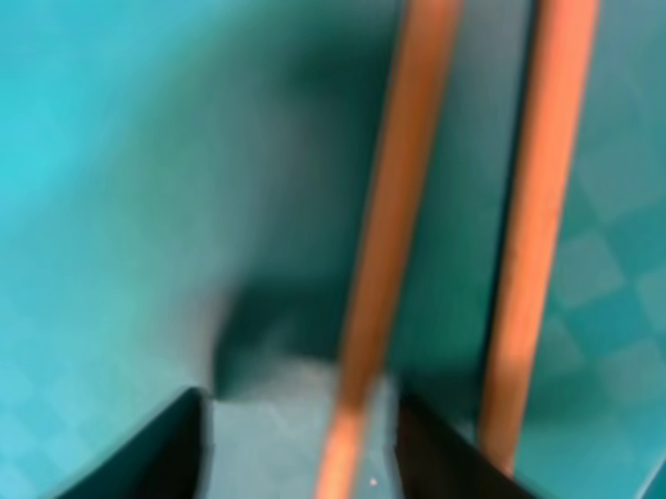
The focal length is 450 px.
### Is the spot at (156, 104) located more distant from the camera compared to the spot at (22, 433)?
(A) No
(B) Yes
A

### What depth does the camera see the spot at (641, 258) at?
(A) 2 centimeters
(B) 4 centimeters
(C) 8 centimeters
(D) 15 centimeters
C

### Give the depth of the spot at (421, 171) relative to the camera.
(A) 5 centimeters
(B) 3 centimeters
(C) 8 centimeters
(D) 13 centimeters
C

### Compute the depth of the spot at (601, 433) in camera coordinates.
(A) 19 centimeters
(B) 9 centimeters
B

